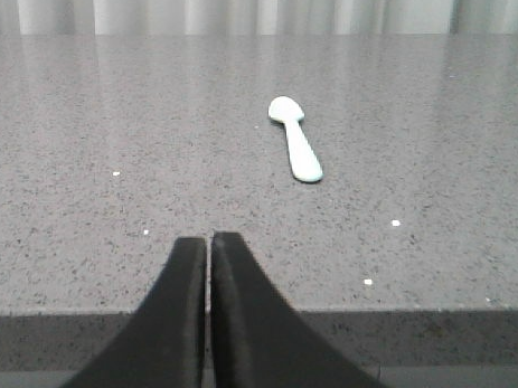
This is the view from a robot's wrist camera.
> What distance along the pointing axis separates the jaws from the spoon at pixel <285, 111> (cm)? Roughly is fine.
39 cm
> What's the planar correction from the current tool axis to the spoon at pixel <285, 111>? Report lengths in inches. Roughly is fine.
right 3 in, down 4 in
